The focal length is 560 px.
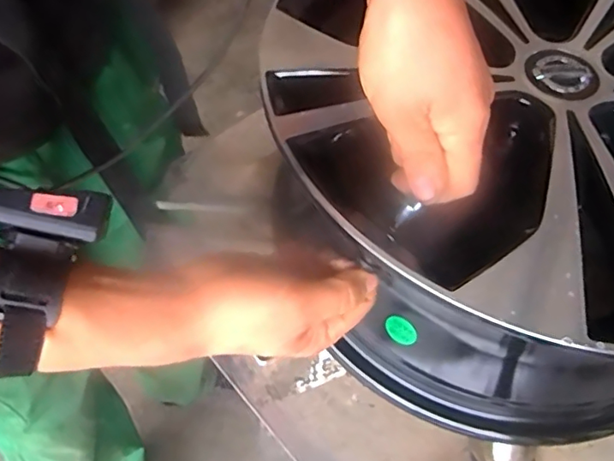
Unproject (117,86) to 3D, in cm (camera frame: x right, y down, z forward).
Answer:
(-17.1, -13.3, 51.8)

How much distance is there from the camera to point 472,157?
0.306m

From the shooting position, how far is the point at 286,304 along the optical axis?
1.073 feet

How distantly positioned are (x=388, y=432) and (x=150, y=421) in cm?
76.2

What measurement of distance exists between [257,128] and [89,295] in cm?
34.4

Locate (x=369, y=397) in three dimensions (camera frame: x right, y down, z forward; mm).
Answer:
(54, 139, 471)

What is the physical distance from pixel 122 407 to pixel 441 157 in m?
0.713

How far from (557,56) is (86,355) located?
1.231 ft

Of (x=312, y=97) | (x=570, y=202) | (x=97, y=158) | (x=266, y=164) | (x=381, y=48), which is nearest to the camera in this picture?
(x=381, y=48)

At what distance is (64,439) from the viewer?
0.677 m

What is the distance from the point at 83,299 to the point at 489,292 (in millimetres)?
219

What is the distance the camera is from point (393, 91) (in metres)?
0.281

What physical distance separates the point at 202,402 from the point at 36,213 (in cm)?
86.9

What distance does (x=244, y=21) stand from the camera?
5.705 ft

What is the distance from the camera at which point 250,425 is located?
43.78 inches

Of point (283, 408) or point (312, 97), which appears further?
point (283, 408)

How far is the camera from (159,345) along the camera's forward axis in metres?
0.327

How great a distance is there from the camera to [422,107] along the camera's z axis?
283 millimetres

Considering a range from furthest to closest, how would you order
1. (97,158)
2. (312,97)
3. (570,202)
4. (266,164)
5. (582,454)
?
(266,164)
(97,158)
(582,454)
(312,97)
(570,202)

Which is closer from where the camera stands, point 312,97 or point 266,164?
point 312,97

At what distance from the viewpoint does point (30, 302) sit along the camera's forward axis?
0.304m

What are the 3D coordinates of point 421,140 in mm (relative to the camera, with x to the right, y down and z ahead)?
(64, -50, 303)

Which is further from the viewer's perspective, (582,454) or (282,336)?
(582,454)
